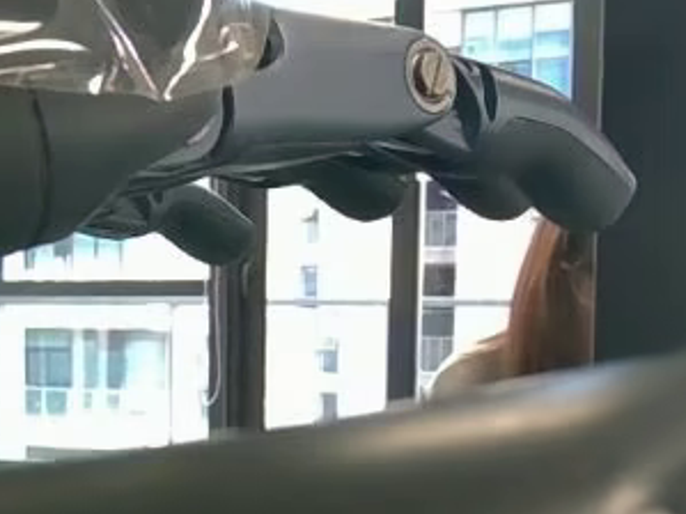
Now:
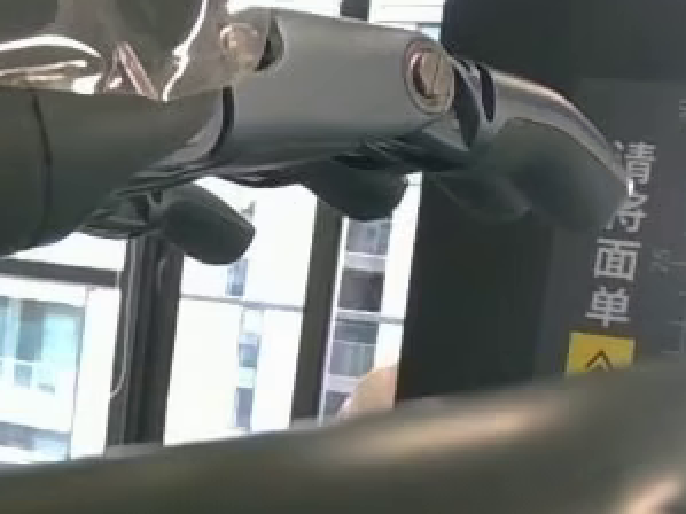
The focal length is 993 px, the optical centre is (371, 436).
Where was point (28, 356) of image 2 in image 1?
[116, 385]
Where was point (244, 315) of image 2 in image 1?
[320, 318]
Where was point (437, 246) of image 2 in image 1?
[624, 107]
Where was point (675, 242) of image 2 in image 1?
out of view
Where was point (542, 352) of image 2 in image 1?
out of view
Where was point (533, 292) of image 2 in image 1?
out of view
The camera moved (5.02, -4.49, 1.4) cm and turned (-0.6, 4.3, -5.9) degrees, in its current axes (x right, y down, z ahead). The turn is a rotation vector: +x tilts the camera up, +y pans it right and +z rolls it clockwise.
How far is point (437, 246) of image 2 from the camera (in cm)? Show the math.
Same point in image 1: (624, 107)
Lens distortion: small
With the camera's turn undone = (624, 107) rotated by (0.6, -4.3, 5.9) degrees = (579, 125)
Parallax in x = 579 - 437 = 142 px
Pixels from centre = 579 - 371 = 208 px
Depth = (focal length × move right - pixels from centre × move ahead) / parallax = (993 × 5.02 - 208 × 1.4) / 142 = (4984.86 - 291.2) / 142 = 4693.66 / 142 = 33.1 cm
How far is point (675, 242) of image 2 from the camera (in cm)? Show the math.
Same point in image 1: out of view, so can't triangulate
Depth ≈ 29.9 cm
